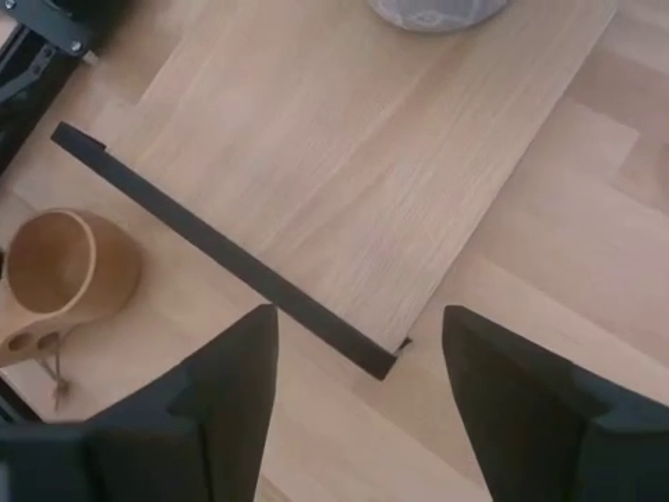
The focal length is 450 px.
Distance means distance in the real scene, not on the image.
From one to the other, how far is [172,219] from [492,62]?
16.7 centimetres

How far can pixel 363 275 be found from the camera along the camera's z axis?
0.687 ft

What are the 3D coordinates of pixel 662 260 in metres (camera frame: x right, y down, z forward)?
(0.231, 0.006, 0.319)

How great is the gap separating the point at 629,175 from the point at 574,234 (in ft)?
0.194

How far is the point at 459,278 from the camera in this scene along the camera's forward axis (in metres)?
0.347

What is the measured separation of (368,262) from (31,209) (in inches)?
15.79

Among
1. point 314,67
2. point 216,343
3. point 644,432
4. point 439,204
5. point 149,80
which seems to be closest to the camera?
point 644,432

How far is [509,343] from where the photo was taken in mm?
85

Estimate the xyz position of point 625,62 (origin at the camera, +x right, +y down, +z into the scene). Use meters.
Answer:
(0.223, -0.145, 0.348)

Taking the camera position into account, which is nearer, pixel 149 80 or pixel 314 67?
pixel 314 67

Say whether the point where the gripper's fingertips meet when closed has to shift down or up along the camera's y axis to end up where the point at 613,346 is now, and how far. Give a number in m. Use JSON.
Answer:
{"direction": "down", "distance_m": 0.048}

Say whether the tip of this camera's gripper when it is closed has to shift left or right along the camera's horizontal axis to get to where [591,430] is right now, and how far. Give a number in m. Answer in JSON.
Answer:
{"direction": "right", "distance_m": 0.025}

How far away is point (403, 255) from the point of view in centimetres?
20.7

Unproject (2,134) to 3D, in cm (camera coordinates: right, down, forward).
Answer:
(-33.5, -11.7, 44.5)

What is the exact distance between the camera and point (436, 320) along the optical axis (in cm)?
34.5

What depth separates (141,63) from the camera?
1.478 ft

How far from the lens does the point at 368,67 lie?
0.229m

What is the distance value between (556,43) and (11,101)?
18.82 inches

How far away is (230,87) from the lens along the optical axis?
0.246m

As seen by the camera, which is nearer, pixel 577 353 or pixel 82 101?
pixel 577 353

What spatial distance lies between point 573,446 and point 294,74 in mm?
220

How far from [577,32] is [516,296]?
186 mm

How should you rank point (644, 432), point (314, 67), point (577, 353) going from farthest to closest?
point (577, 353) → point (314, 67) → point (644, 432)

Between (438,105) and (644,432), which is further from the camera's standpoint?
(438,105)

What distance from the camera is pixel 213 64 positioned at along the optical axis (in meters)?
0.251

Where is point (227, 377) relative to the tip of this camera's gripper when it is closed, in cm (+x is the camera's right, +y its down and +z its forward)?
(-2.4, 0.0, -4.2)

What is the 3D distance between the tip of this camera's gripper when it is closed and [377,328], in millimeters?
95
